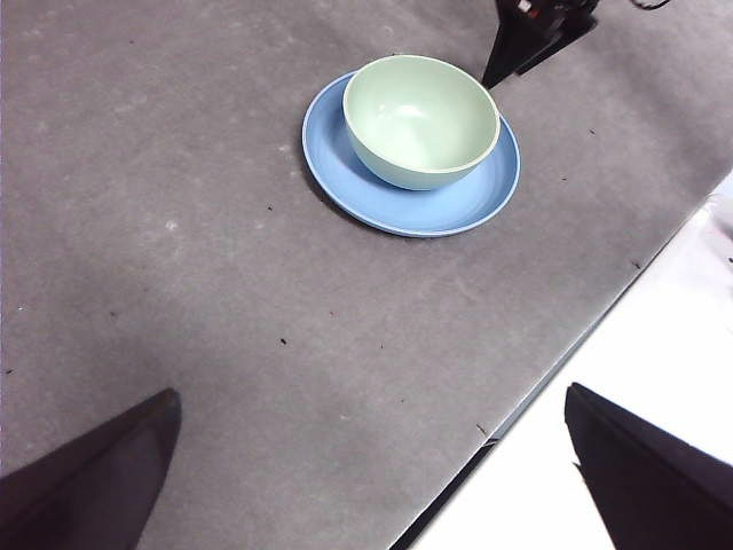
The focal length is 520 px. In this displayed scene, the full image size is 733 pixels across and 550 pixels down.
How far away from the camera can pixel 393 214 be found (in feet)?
1.47

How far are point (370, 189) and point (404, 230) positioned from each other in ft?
0.20

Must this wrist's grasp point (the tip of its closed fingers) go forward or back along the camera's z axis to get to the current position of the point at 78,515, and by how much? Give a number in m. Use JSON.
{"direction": "back", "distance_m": 0.036}

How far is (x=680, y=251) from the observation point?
47.9 cm

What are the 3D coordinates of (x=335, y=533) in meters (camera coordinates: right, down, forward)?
(-0.025, 0.163, 0.329)

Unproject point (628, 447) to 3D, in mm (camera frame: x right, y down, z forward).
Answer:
(46, 31, 94)

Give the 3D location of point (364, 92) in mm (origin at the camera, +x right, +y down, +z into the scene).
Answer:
(-9, -168, 478)

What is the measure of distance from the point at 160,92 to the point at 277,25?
6.00 inches

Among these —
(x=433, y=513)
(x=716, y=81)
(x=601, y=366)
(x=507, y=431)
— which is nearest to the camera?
(x=433, y=513)

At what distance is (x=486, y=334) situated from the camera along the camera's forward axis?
16.20 inches

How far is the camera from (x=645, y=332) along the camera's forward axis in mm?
431

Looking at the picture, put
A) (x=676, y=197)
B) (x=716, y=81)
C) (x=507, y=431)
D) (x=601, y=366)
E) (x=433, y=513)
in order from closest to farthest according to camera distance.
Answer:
(x=433, y=513) < (x=507, y=431) < (x=601, y=366) < (x=676, y=197) < (x=716, y=81)

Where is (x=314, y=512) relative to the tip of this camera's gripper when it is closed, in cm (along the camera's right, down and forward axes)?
(-4.0, 12.2, 21.0)

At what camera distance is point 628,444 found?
0.09 meters

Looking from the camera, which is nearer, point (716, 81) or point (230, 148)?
point (230, 148)

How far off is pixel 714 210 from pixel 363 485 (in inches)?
16.86

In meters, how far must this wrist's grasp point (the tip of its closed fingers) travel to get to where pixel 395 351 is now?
0.27

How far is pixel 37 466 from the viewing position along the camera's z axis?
8.7cm

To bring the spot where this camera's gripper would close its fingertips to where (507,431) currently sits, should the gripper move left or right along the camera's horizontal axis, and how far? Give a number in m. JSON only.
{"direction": "right", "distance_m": 0.095}

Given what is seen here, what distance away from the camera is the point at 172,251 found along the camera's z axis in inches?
16.17

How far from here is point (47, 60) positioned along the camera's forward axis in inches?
19.31

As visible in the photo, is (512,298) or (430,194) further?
(430,194)

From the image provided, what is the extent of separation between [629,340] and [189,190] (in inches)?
15.14

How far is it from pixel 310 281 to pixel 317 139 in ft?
0.47

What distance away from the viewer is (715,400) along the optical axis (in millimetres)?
409

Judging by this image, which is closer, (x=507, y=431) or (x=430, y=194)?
(x=507, y=431)

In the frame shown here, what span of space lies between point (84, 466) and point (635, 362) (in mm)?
418
